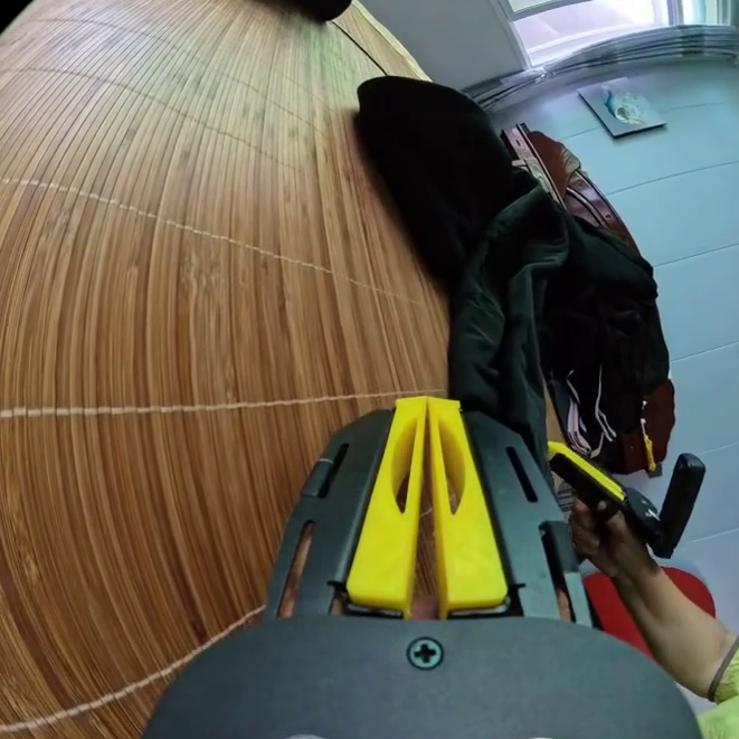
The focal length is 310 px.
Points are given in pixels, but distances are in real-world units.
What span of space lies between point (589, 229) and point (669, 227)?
1274 millimetres

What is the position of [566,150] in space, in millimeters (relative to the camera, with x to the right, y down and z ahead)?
(1280, -1603, 1648)

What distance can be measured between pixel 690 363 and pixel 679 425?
363mm

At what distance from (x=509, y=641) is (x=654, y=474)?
6.717 ft

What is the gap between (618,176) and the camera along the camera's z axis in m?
1.452

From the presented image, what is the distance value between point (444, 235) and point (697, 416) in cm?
183.6

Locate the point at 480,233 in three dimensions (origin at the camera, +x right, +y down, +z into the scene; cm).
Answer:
(21.0, -27.8, 57.8)

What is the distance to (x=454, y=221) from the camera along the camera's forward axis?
51.2 centimetres

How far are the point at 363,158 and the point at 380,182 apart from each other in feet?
0.167

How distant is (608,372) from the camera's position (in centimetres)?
74.5

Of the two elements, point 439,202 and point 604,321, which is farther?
point 604,321

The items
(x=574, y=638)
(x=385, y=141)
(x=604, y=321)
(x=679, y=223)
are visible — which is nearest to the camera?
(x=574, y=638)

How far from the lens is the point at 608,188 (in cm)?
150.7

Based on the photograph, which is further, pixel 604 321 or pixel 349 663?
pixel 604 321

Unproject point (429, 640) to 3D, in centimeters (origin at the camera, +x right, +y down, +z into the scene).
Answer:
(0.9, 4.8, 4.3)

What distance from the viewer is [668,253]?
4.152 feet

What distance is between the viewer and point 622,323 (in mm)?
699

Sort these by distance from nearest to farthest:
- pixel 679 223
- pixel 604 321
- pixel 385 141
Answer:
pixel 385 141
pixel 604 321
pixel 679 223

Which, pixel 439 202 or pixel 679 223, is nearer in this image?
pixel 439 202

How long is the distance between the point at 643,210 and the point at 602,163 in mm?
462

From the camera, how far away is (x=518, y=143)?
1719mm

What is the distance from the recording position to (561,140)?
1.703m

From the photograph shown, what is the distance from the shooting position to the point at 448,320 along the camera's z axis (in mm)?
523
